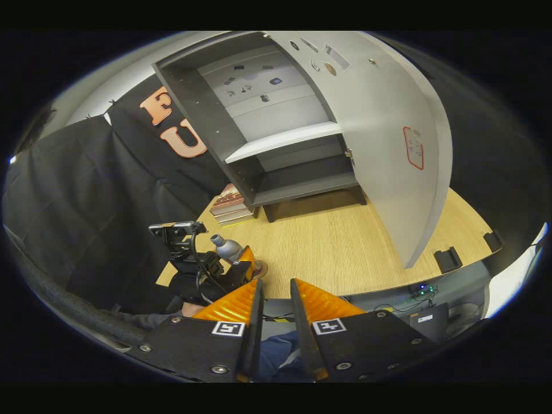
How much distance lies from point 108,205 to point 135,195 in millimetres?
269

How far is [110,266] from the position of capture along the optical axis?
90.3 cm

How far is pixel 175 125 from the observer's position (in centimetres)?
104.1

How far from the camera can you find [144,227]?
1173mm

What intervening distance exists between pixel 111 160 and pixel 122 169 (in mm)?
125

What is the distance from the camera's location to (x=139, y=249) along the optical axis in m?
1.21

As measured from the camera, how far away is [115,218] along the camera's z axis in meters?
1.04

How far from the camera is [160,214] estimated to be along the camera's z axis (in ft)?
3.93

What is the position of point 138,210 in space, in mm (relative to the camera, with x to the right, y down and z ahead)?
(-991, -2, 1108)

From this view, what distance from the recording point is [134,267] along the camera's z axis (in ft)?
3.59

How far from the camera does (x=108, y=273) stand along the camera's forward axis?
2.836ft

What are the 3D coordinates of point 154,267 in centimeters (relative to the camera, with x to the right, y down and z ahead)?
(-101.1, 54.7, 126.9)

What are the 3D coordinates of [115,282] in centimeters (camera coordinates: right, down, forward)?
(-115.9, 58.5, 88.0)

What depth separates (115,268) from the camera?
936mm
